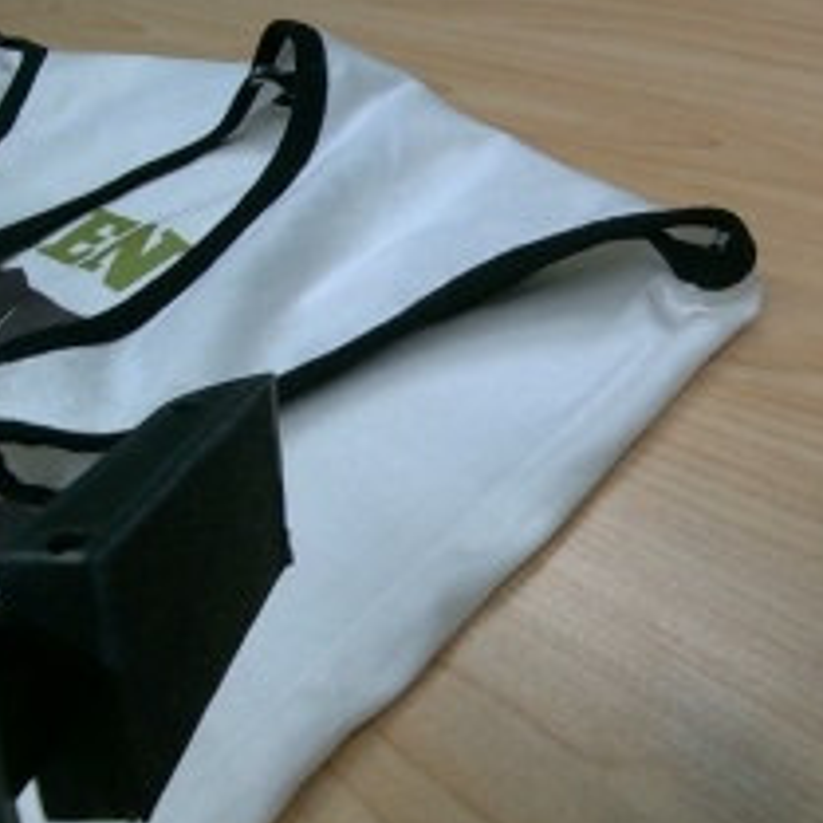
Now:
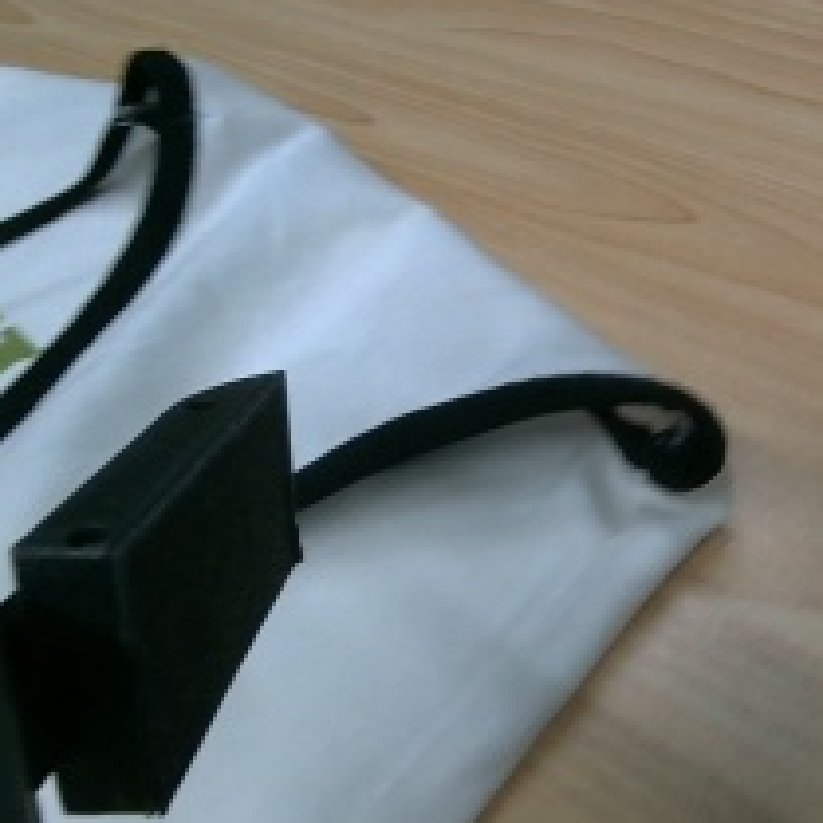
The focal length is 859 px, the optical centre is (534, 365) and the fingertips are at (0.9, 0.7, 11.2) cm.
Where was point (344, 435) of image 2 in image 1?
[463, 267]
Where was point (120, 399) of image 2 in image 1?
[279, 257]
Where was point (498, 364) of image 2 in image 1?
[577, 219]
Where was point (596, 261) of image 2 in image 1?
[642, 171]
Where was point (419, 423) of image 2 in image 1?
[522, 254]
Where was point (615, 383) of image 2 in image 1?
[665, 215]
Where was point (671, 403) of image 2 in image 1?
[710, 222]
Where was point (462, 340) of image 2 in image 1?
[550, 204]
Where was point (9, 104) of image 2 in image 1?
[146, 80]
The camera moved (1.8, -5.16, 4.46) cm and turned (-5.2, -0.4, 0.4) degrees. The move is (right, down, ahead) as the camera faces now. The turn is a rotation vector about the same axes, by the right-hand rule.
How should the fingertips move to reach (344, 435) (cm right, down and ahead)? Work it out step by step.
Same point in image 1: (463, 267)
Lens distortion: small
With the camera's turn undone = (463, 267) rotated by (5.2, 0.4, -0.4) degrees = (467, 188)
Parallax in y = 188 − 435 = -247 px
Pixels from centre = 188 − 365 = -177 px
Depth = (focal length × move down − pixels from centre × move ahead) / parallax = (859 × (-5.16) − (-177) × 4.46) / (-247) = (-4432.44 − (-789.42)) / (-247) = -3643.02 / (-247) = 14.7 cm
Right of the camera = (x − centre x) × depth / focal length = (344 − 534) × 14.7 / 859 = -3.3 cm
Down from the camera = (y − centre y) × depth / focal length = (435 − 365) × 14.7 / 859 = 1.2 cm
From the fingertips = (right, down, depth) − fingertips = (-3.3, 1.2, 14.7) − (0.9, 0.7, 11.2) = (-4.2, 0.5, 3.5) cm
If I closed now, would that point be between the fingertips? no
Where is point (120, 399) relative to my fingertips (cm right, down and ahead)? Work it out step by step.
Same point in image 1: (279, 257)
Lens distortion: small
With the camera's turn undone = (279, 257) rotated by (5.2, 0.4, -0.4) degrees = (281, 179)
Parallax in y = 179 − 399 = -220 px
Pixels from centre = 179 − 365 = -186 px
Depth = (focal length × move down − pixels from centre × move ahead) / parallax = (859 × (-5.16) − (-186) × 4.46) / (-220) = (-4432.44 − (-829.56)) / (-220) = -3602.88 / (-220) = 16.4 cm
Right of the camera = (x − centre x) × depth / focal length = (120 − 534) × 16.4 / 859 = -7.9 cm
Down from the camera = (y − centre y) × depth / focal length = (399 − 365) × 16.4 / 859 = 0.6 cm
From the fingertips = (right, down, depth) − fingertips = (-7.9, 0.6, 16.4) − (0.9, 0.7, 11.2) = (-8.8, -0.1, 5.2) cm
If I closed now, would that point be between the fingertips? no
